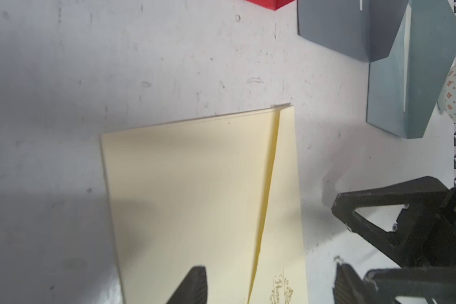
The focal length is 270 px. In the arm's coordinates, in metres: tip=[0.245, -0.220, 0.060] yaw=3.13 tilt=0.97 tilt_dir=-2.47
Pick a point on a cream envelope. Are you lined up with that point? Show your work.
Cream envelope: at (203, 182)
Going straight down, the gripper lands at: (187, 241)
Error right in the image ≈ 0.008 m
Error up in the image ≈ 0.024 m
Image right, in the arm's axes = (cos(yaw), sin(yaw)) = (cos(3.13), sin(3.13)) = (-1.000, 0.012)
Image up, in the arm's axes = (-sin(yaw), cos(yaw)) = (-0.012, -1.000)
Move = error right * image right + error up * image up = 0.008 * (-1.000, 0.012) + 0.024 * (-0.012, -1.000) = (-0.008, -0.024) m
New position = tip + move = (0.245, -0.220) + (-0.008, -0.024) = (0.237, -0.244) m
Length of the move = sqrt((-0.008)^2 + (-0.024)^2) = 0.025 m
Lined up (within 0.02 m)? 0.025 >= 0.02, so no
